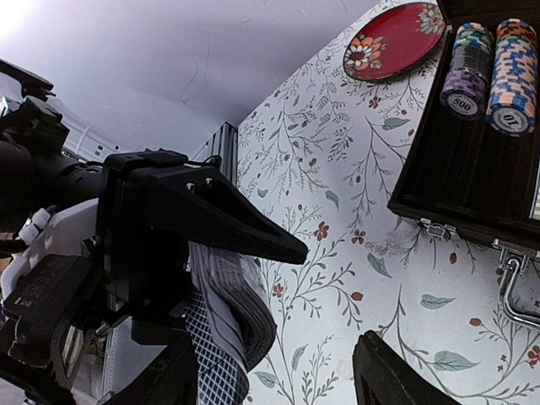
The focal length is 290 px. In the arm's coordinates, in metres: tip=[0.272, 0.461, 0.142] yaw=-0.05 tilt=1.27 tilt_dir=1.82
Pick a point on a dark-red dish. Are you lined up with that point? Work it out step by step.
Dark-red dish: pixel (397, 39)
Where the gripper would land if lowered vertically: (407, 360)
Offset right in the image ≈ 0.124 m (as if seen from straight overhead; perspective puts the point's pixel left of the landing spot)
Offset up in the image ≈ 0.343 m
Image right, in the arm's axes = (cos(yaw), sin(yaw)) = (cos(-0.05), sin(-0.05)) = (0.999, -0.050)
Image up, in the arm's axes = (-sin(yaw), cos(yaw)) = (0.050, 0.999)
Move = offset right × image right + offset up × image up = 0.124 × (0.999, -0.050) + 0.343 × (0.050, 0.999) = (0.141, 0.336) m
Target = tip + move = (0.272, 0.461) + (0.141, 0.336) = (0.413, 0.797) m
Length of the move = √(0.141² + 0.336²) = 0.364 m
Lined up (within 0.02 m)? 0.364 ≥ 0.02, so no
